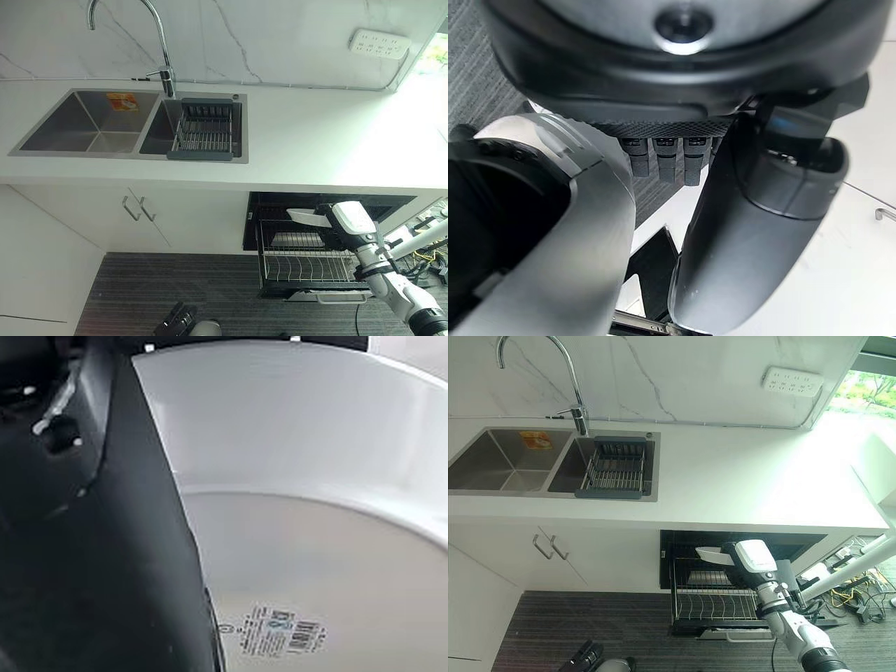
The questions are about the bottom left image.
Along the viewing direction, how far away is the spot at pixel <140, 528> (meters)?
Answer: 0.063
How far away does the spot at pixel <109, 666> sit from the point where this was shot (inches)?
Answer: 2.8
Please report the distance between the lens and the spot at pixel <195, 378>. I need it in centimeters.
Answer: 10.9
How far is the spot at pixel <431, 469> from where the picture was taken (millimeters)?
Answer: 112
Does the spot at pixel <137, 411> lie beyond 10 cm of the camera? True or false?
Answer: false
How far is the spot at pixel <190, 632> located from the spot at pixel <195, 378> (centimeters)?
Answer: 5.8
